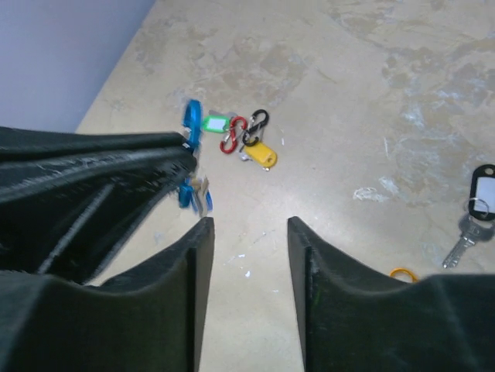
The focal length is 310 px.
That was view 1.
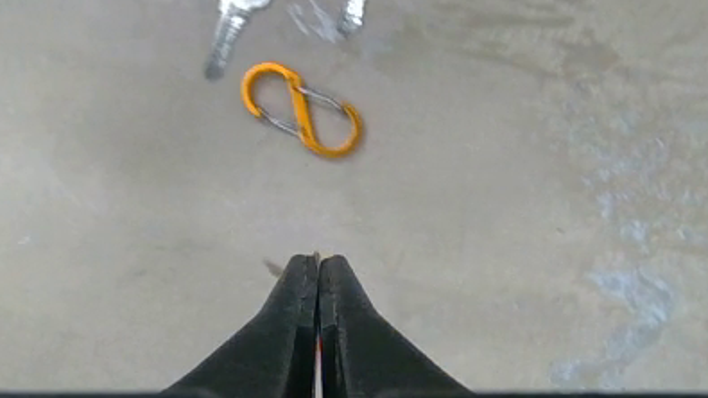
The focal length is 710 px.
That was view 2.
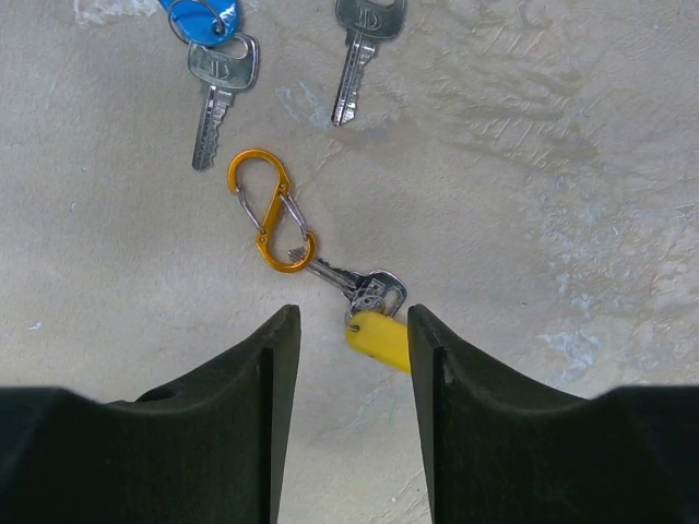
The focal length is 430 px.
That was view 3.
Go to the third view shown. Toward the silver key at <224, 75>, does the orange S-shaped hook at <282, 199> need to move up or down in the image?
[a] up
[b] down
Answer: [a] up
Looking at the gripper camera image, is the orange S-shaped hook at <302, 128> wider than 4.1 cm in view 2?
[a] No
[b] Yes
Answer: [a] No
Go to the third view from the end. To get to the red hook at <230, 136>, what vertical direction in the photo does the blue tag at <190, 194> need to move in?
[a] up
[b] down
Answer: [a] up
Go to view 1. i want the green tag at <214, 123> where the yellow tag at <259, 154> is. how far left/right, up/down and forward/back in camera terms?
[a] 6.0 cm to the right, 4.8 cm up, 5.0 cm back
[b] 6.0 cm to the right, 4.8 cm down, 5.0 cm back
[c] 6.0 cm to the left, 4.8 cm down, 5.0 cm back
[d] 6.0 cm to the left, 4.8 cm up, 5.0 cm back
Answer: [b] 6.0 cm to the right, 4.8 cm down, 5.0 cm back
